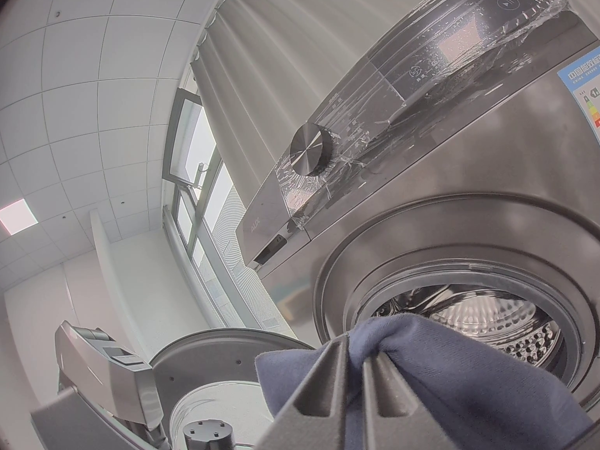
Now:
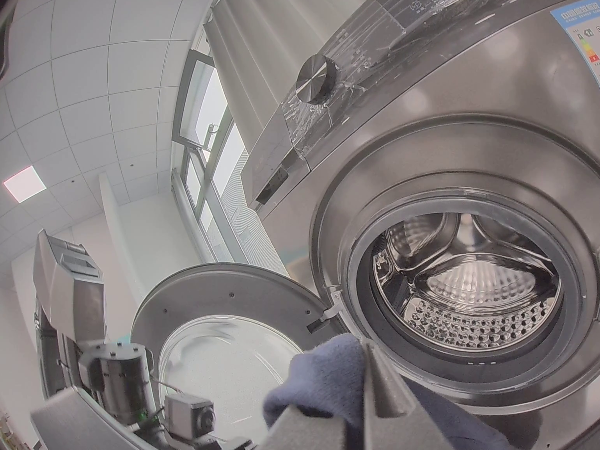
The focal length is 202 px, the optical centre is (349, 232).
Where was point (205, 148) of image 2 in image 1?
[196, 186]
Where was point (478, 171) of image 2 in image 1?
[480, 244]
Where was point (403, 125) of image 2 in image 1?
[404, 202]
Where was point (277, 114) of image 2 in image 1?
[271, 176]
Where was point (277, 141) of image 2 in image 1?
[273, 207]
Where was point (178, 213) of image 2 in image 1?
[170, 250]
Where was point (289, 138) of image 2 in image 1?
[285, 205]
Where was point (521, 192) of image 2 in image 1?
[523, 260]
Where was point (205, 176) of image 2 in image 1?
[196, 214]
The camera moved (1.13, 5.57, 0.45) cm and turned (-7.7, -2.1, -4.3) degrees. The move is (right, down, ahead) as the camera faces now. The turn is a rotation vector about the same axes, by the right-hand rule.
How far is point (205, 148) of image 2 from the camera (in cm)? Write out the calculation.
In image 1: (196, 186)
Lens distortion: too large to triangulate
Depth ≈ 215.0 cm
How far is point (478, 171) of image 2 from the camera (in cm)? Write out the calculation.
In image 1: (480, 244)
Lens distortion: too large to triangulate
Depth ≈ 16.7 cm
